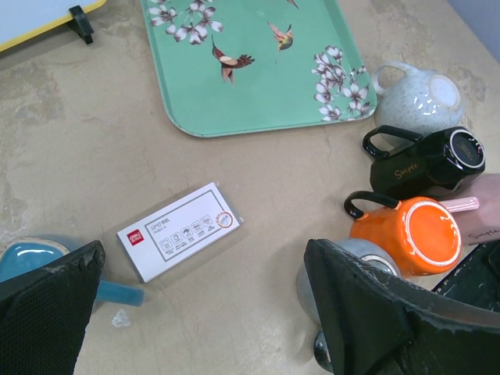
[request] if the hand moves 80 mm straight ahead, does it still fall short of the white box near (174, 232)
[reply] Yes
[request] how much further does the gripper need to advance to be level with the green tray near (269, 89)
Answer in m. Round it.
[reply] Around 0.33 m
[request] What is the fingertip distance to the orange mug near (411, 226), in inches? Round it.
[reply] Around 11 in
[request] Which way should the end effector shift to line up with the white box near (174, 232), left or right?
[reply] Left
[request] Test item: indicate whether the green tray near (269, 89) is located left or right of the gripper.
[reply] Right
